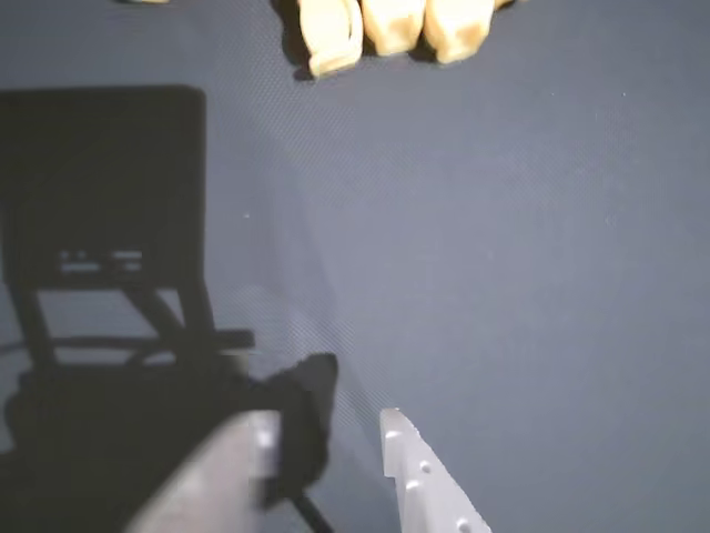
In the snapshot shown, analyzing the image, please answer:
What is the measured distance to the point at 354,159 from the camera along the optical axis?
0.455 ft

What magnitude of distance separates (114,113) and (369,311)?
0.082 meters

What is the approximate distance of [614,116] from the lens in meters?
0.139

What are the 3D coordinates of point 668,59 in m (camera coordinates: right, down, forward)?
(0.071, -0.054, 0.137)

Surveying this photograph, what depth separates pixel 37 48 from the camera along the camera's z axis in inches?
5.07

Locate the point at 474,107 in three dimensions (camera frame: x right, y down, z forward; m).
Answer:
(0.017, -0.036, 0.137)

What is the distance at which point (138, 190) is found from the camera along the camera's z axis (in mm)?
136

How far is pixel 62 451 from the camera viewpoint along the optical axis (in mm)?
143

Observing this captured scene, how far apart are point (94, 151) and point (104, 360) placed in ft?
0.178

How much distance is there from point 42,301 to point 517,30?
142 mm

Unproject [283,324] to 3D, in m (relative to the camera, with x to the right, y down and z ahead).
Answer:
(-0.028, 0.015, 0.143)

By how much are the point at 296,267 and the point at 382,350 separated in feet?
0.093

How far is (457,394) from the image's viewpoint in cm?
14.7

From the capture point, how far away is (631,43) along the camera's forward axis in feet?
0.446

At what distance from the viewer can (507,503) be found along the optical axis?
0.498 ft

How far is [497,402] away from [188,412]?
7.9 centimetres

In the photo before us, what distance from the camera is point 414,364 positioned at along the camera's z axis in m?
0.146
